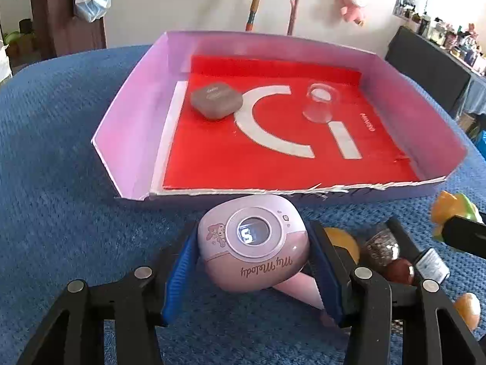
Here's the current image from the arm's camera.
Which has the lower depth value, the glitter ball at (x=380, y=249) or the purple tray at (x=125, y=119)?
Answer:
the glitter ball
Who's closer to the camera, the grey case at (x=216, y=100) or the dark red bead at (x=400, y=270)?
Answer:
the dark red bead
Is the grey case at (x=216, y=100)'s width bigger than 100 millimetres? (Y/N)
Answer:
N
